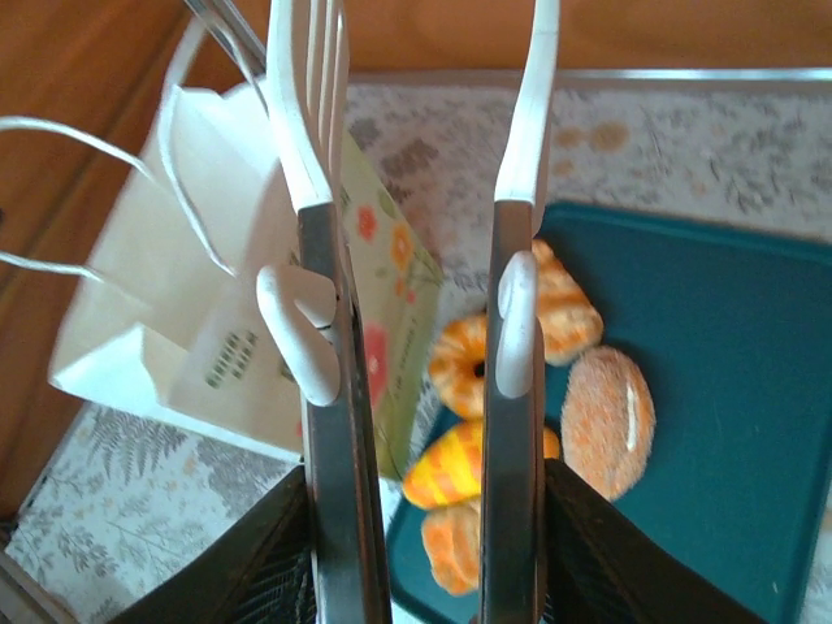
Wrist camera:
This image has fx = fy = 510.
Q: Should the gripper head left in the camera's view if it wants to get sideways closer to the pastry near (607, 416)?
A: no
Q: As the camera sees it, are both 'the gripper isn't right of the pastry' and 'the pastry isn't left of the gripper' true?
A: yes
